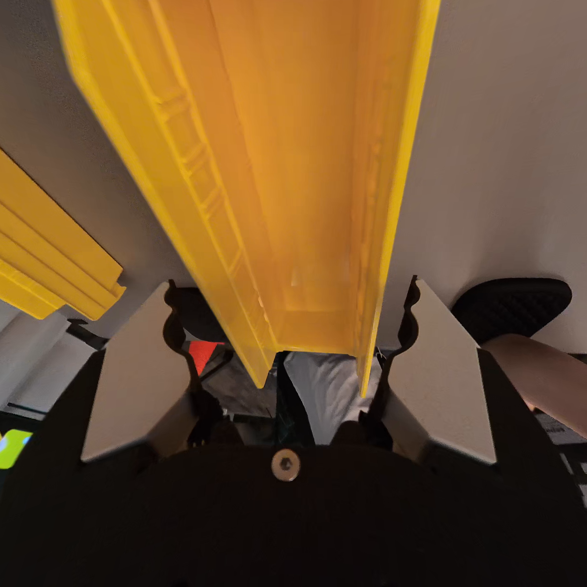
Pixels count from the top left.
Prompt: Determine whether the spot at pixel (416,110) or the spot at pixel (148,574) is closer to the camera.
Response: spot at pixel (148,574)

Prompt: Determine whether the spot at pixel (61,205) or the spot at pixel (363,165) is closer to the camera.
Response: spot at pixel (363,165)

Prompt: Determine whether the spot at pixel (370,266) or the spot at pixel (307,289) is closer to the camera.
Response: spot at pixel (370,266)

